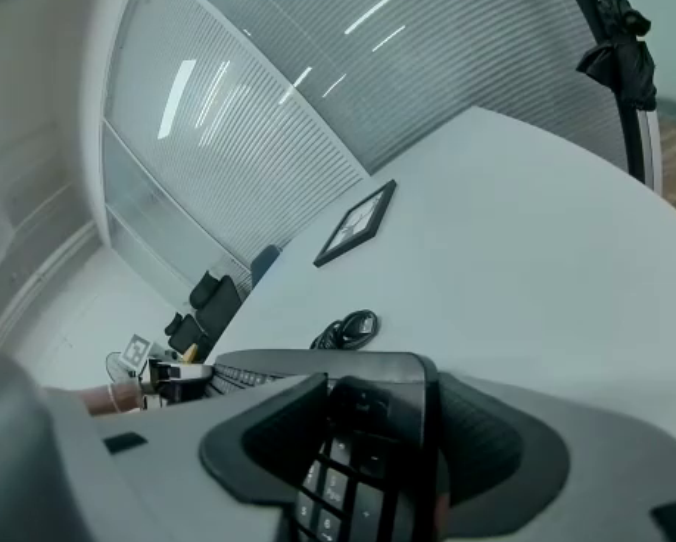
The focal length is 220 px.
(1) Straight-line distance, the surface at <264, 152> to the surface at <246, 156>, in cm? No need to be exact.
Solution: 11 cm
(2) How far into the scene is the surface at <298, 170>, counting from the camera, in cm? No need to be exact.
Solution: 90 cm
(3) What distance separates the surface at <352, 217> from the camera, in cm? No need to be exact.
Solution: 47 cm
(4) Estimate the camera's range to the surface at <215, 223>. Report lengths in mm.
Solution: 1320 mm
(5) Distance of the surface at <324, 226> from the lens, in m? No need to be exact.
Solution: 0.70 m
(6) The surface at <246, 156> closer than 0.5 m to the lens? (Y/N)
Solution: N
